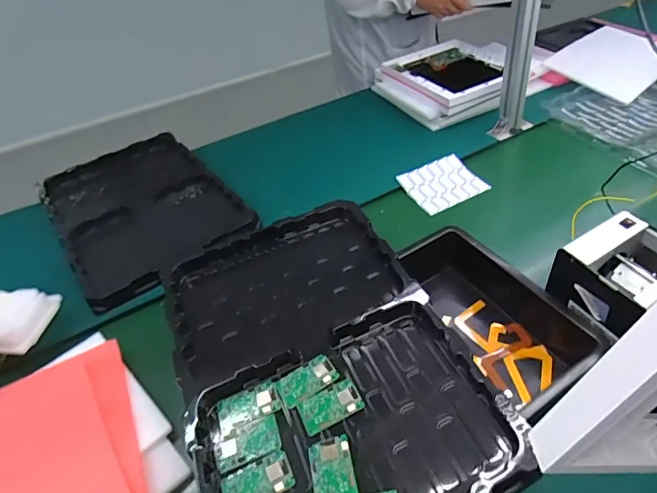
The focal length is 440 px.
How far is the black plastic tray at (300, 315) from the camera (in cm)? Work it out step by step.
Edges: (173, 360), (399, 264)
Real span ≈ 34.1 cm
Span in the image = sqrt((399 - 173)^2 + (360 - 264)^2) = 246 px
Depth = focal length * real span / span in the image = 440 * 34.1 / 246 = 61.0 cm
